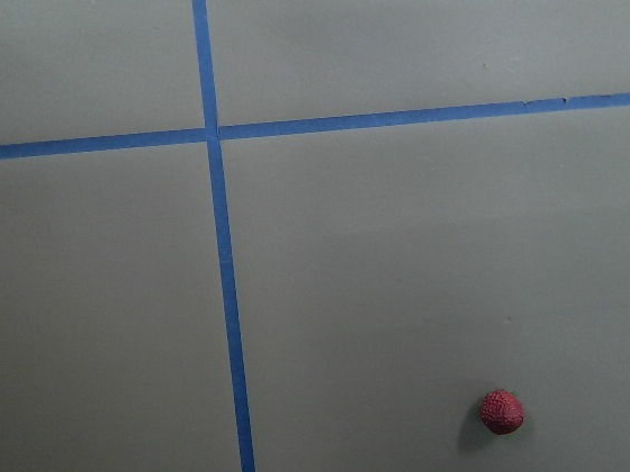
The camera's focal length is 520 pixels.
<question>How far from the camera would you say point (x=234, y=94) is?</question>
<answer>I'd estimate 37.9 centimetres.</answer>
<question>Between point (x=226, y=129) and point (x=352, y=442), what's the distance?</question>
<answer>Looks like 24.7 centimetres.</answer>
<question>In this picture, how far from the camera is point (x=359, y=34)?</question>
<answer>Roughly 38.4 centimetres.</answer>
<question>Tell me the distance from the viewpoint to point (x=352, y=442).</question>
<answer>It's about 38.5 centimetres away.</answer>
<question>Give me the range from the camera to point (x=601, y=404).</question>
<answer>Somewhere near 39.6 centimetres.</answer>
